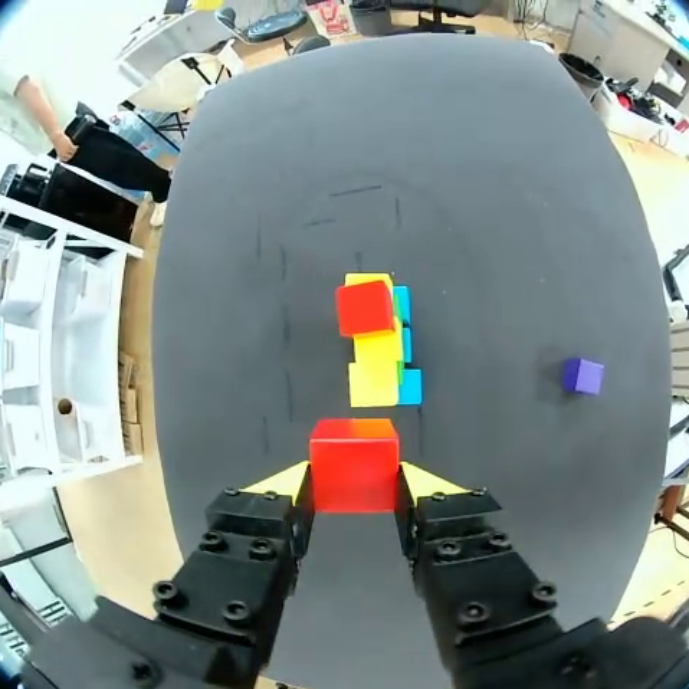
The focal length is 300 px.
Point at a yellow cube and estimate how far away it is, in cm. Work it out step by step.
Location: (373, 381)
Opposite edges: (350, 385), (396, 383)
Size in the image = √((396 - 350)² + (385 - 383)²) = 46 px
Actual size ≈ 3.1 cm
Distance from the camera = focal length × actual size / size in the image = 300 × 3.1 / 46 = 20.2 cm
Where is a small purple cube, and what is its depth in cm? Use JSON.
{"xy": [584, 374], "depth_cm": 21.7}
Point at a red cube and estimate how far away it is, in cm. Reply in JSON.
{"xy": [354, 452], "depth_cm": 10.5}
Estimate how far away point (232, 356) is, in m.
0.33
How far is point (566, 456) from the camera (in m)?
0.24
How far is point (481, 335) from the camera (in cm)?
27.0
